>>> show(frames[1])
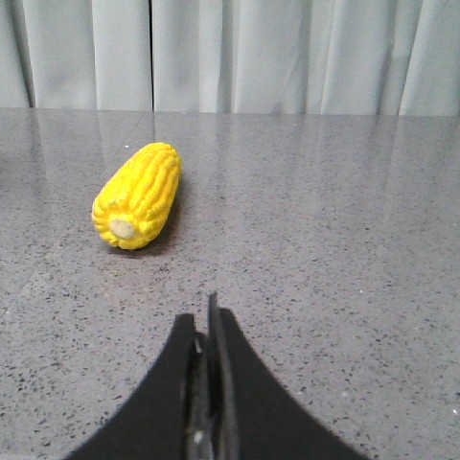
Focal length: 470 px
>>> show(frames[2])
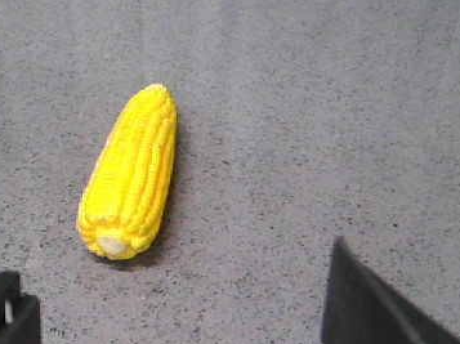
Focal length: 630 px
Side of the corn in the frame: left.
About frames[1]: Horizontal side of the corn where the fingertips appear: right
